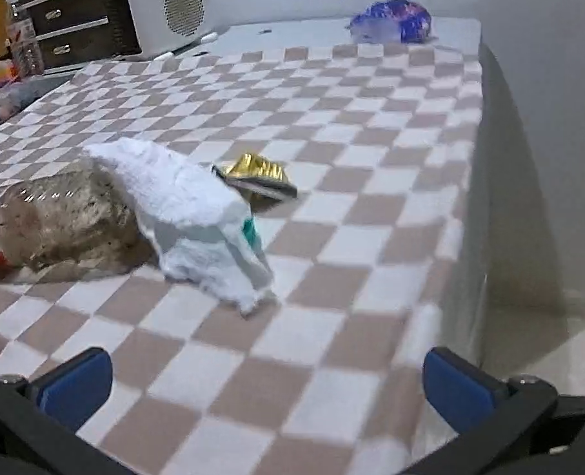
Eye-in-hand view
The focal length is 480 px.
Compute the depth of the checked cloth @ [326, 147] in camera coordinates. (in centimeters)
43.7 cm
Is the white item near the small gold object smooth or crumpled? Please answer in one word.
Crumpled
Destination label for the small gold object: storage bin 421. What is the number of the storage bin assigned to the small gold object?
The small gold object is assigned to storage bin 421.
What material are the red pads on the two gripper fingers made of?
The pads on the gripper fingers are blue rather than red, and their material cannot be confirmed from the photo.
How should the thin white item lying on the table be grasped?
Gently, with a light pinch
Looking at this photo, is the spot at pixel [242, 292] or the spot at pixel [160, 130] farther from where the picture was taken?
the spot at pixel [160, 130]
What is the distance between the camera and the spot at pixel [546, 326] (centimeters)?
114.4 cm
